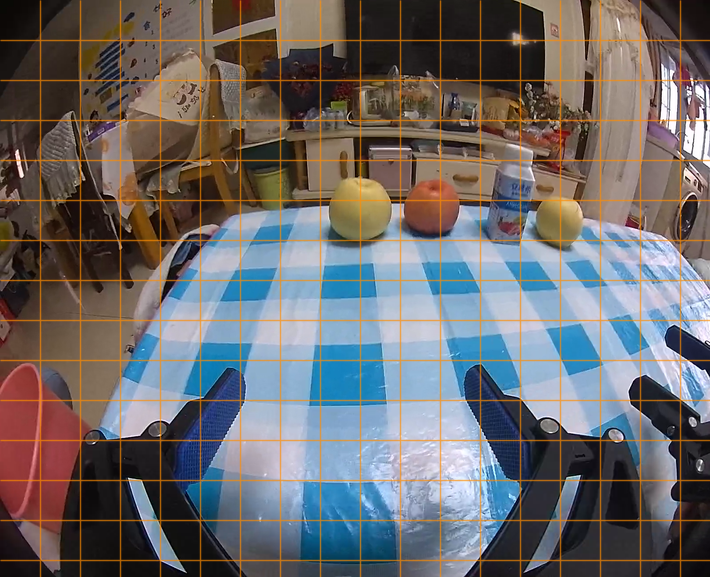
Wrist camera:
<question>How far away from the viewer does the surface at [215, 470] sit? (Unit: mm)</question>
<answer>roughly 140 millimeters</answer>
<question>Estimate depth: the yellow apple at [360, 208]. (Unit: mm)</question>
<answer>roughly 306 millimeters</answer>
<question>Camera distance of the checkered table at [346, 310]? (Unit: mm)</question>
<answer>roughly 255 millimeters</answer>
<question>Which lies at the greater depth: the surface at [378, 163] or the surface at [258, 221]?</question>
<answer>the surface at [378, 163]</answer>
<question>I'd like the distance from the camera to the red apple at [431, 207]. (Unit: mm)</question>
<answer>roughly 323 millimeters</answer>
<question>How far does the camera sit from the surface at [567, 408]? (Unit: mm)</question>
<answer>roughly 159 millimeters</answer>
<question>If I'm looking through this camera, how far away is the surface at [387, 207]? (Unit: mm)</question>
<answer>roughly 322 millimeters</answer>
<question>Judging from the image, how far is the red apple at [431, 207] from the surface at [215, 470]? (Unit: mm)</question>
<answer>roughly 350 millimeters</answer>
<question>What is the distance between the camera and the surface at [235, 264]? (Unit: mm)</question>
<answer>roughly 322 millimeters</answer>
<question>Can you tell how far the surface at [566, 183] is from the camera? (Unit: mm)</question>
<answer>roughly 1204 millimeters</answer>
